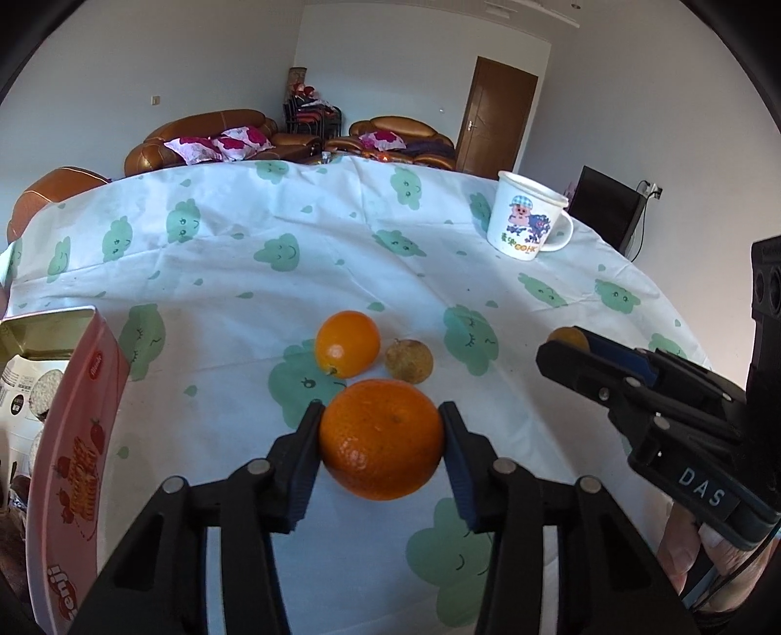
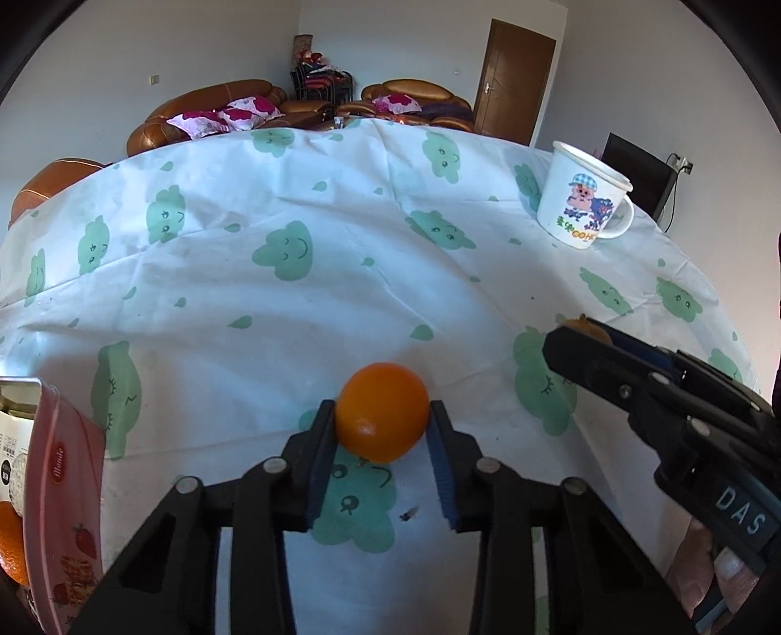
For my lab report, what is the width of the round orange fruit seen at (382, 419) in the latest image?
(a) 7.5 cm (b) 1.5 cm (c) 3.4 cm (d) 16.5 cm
(c) 3.4 cm
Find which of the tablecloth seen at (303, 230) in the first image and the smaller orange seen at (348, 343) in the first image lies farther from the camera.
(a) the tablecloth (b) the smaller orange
(a) the tablecloth
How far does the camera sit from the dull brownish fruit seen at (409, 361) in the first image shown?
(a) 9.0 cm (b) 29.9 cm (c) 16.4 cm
(c) 16.4 cm
